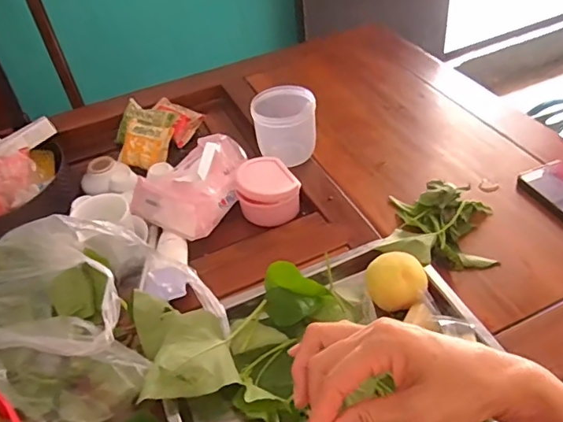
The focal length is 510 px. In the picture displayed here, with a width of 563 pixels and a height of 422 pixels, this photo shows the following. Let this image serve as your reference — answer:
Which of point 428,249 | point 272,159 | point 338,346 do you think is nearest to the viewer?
point 338,346

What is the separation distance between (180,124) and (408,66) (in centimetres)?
42.5

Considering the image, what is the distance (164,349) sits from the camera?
498mm

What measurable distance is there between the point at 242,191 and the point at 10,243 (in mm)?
282

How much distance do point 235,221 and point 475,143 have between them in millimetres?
364

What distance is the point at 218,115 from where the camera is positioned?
92.1 centimetres

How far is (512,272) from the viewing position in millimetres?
576

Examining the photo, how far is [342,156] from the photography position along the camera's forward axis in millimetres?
753

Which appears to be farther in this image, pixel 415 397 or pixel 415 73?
pixel 415 73

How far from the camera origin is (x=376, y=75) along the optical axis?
91.4cm

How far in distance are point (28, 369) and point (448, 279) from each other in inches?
17.70

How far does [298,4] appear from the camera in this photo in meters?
1.545

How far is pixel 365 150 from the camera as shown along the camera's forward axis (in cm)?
76.3

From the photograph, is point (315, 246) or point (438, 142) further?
point (438, 142)

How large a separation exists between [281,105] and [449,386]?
1.632 feet

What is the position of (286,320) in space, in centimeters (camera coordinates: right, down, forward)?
(0.5, 11.5, 53.5)

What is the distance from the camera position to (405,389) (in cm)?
31.1

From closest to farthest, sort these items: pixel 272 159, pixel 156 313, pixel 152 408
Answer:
pixel 152 408 → pixel 156 313 → pixel 272 159

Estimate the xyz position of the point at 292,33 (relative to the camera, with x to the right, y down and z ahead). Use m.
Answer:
(0.035, -0.558, 1.604)

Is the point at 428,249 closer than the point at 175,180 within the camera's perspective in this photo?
Yes

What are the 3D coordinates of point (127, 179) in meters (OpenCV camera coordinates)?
(-0.228, -0.047, 0.755)

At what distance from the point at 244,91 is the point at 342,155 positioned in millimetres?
264

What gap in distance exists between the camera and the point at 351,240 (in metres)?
0.633
